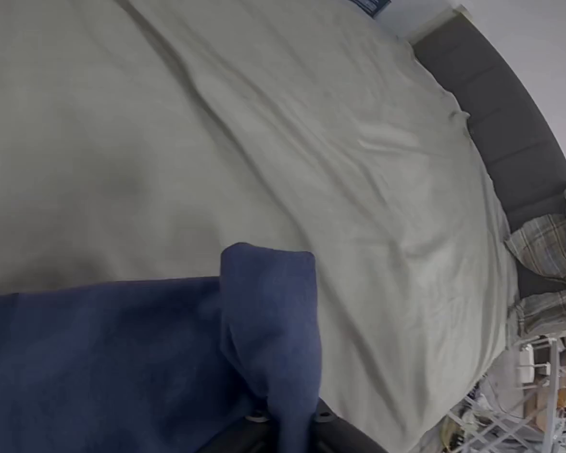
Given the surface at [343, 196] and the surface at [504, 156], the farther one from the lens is the surface at [504, 156].
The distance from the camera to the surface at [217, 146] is 19.4 centimetres.
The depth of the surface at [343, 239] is 24.0 centimetres.
